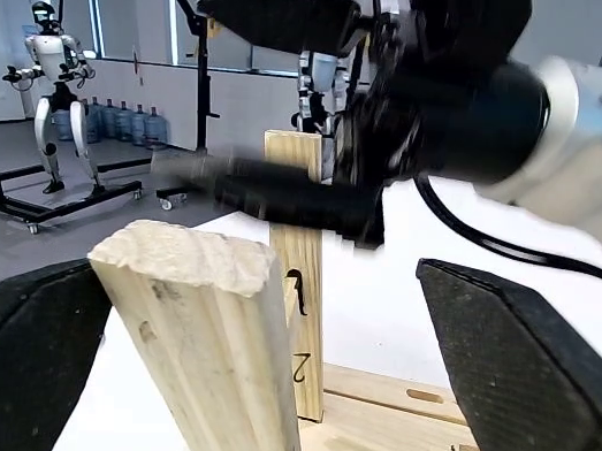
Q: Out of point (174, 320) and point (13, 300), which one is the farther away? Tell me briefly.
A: Point (174, 320), I'd say.
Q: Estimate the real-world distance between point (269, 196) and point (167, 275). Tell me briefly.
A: roughly 65 millimeters
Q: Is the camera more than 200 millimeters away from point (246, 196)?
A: no
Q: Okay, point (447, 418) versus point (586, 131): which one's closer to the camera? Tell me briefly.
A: Looks like point (586, 131).
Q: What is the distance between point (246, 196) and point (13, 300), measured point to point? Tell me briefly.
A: Around 85 millimeters.
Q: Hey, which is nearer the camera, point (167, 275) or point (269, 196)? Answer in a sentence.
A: Point (167, 275) is nearer.
